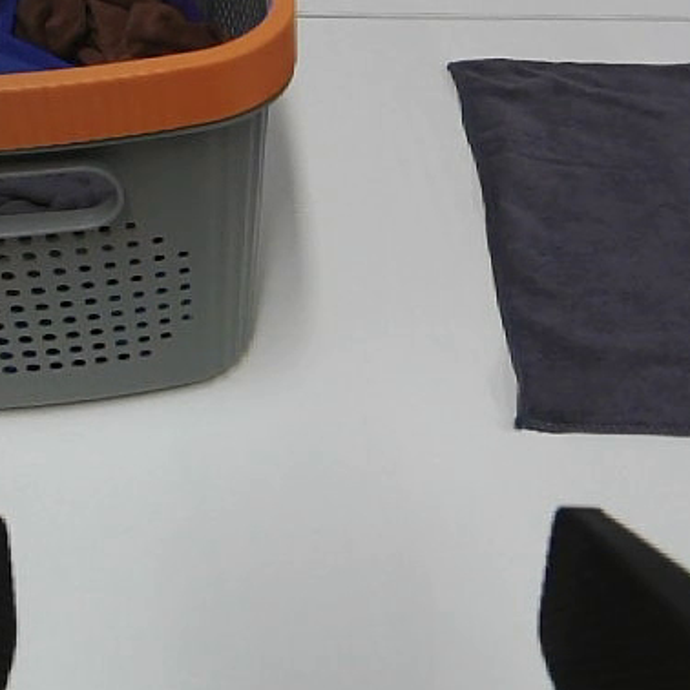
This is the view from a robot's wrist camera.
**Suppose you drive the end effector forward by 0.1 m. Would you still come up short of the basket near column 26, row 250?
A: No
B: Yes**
B

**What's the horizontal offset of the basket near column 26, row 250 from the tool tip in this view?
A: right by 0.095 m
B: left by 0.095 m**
B

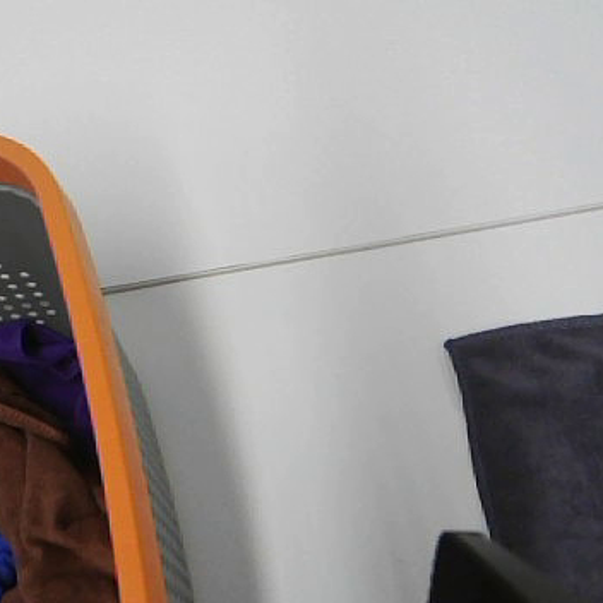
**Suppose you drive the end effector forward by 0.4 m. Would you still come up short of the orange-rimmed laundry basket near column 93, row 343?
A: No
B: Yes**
A

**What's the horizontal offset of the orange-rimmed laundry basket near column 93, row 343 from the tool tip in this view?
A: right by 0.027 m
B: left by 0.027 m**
B

